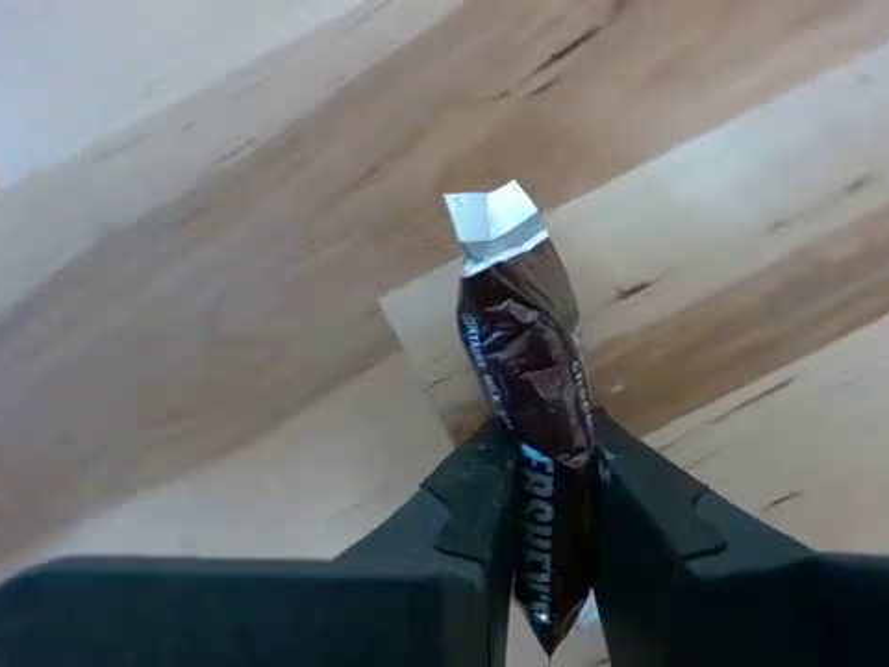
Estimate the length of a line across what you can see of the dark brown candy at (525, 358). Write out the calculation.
Physical span ≈ 6.4 cm
Opposite edges: (492, 190), (577, 614)
Span in pixels = √((577 − 492)² + (614 − 190)²) = 432 px
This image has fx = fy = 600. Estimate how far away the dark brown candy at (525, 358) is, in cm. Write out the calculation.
Distance from the camera = focal length × physical span ÷ span in pixels = 600 × 6.4 ÷ 432 = 8.9 cm
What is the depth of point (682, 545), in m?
0.06
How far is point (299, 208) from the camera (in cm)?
9.4
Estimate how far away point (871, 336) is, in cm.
9.8
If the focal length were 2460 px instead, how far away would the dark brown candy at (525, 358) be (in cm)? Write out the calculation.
Distance from the camera = focal length × physical span ÷ span in pixels = 2460 × 6.4 ÷ 432 = 36.4 cm
